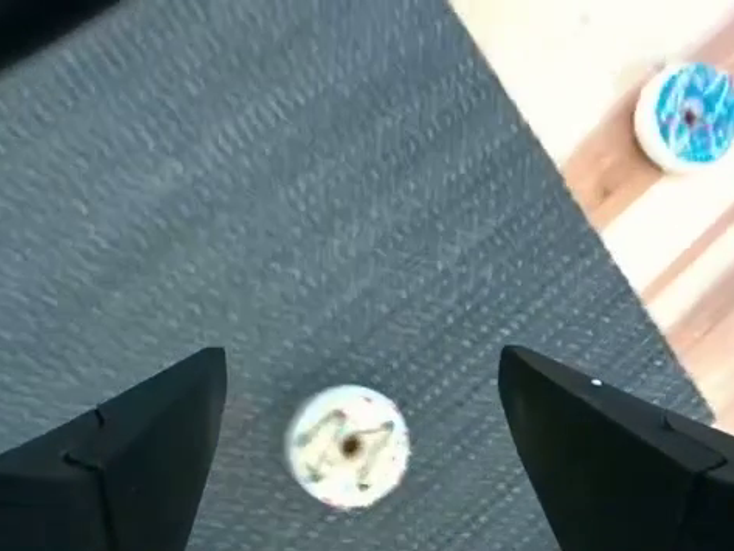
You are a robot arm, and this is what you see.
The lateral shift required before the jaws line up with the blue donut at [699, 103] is 0.162 m right.
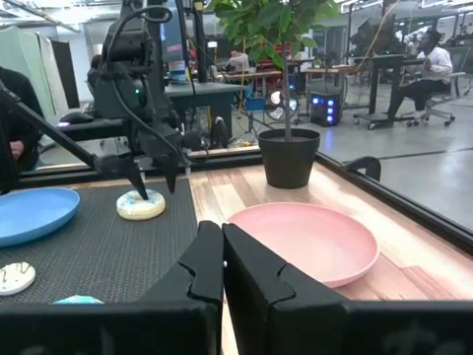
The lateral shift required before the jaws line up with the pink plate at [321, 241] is 0.166 m right.
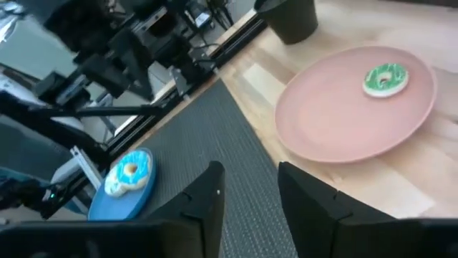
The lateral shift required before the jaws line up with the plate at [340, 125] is 0.137 m right.
